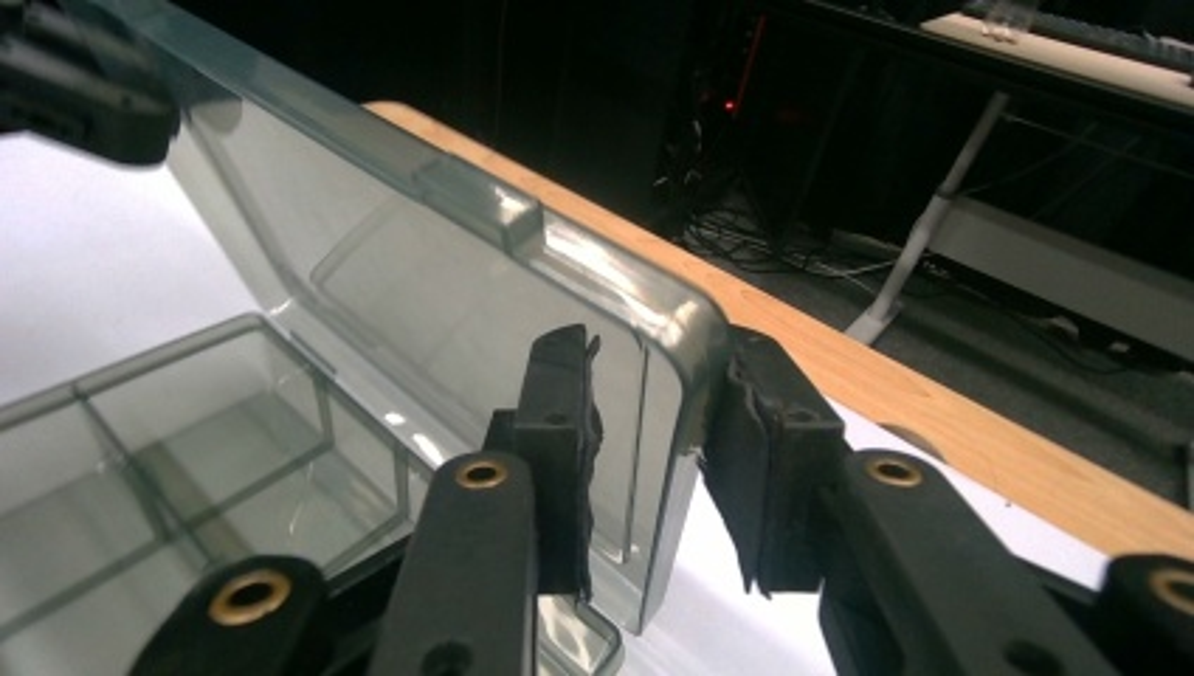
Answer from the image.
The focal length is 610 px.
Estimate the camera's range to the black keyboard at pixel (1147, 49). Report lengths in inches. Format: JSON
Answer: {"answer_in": 38.1}
